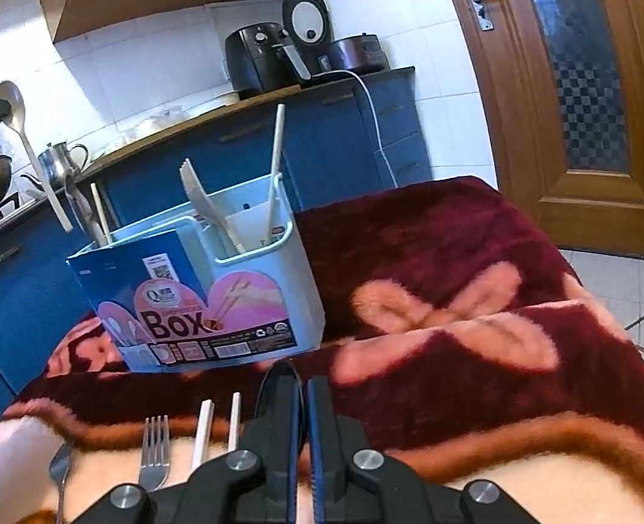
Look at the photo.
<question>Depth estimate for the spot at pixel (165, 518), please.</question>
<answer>5.9cm.</answer>
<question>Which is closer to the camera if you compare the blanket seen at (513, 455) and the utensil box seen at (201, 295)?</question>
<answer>The blanket.</answer>
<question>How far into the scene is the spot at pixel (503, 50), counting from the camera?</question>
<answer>107.3cm.</answer>
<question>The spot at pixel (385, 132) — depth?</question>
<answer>129.5cm.</answer>
